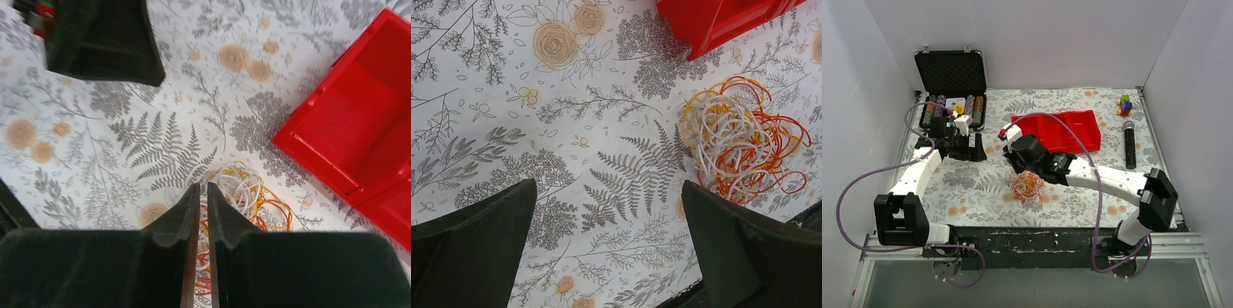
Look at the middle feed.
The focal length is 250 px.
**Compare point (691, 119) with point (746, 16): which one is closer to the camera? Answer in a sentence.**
Point (746, 16) sits closer.

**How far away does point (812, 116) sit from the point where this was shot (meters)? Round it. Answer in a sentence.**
Its depth is about 0.36 m.

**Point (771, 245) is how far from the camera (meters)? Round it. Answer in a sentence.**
Its depth is about 0.07 m.

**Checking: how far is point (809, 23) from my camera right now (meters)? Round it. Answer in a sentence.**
Its depth is about 0.33 m.

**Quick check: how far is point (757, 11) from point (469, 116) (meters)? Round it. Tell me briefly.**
roughly 0.29 m

